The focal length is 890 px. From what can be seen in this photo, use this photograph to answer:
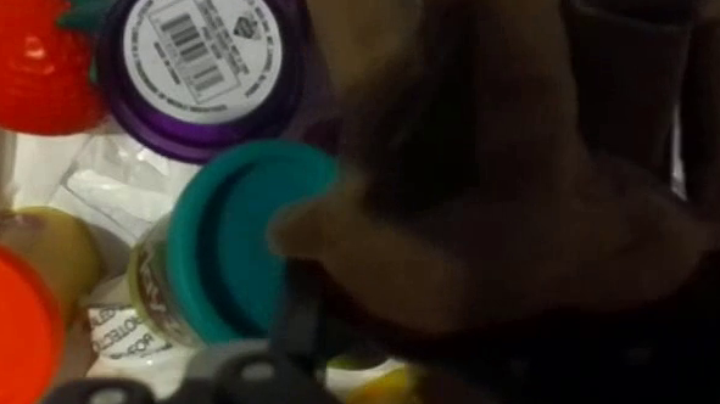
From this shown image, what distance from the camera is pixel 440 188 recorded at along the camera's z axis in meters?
0.148

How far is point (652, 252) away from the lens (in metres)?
0.143

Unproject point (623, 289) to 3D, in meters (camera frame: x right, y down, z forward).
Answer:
(0.042, 0.014, 0.143)

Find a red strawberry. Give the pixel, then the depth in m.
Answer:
[24, 57], 0.216 m

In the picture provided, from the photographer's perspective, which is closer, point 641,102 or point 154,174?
point 641,102

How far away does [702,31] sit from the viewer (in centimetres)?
15.8

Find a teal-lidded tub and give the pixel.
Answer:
(239, 241)

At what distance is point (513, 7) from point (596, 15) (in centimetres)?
1.8

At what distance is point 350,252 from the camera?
0.148m

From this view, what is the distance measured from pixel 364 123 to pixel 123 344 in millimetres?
123

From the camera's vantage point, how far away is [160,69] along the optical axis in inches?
8.04

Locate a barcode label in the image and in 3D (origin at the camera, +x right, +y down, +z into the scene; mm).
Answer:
(199, 45), at (-37, -36, 202)

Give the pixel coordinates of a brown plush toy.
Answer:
[536,235]

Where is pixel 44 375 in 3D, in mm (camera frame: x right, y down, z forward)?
(-80, 44, 230)

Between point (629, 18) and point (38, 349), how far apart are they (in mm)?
164

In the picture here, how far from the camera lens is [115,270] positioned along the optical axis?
27.1cm

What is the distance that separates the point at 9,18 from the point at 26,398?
0.315 ft

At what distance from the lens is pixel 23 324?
0.740 ft

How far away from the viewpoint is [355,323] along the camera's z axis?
0.150m

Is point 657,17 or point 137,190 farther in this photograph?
point 137,190

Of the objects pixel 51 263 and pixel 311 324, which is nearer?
pixel 311 324
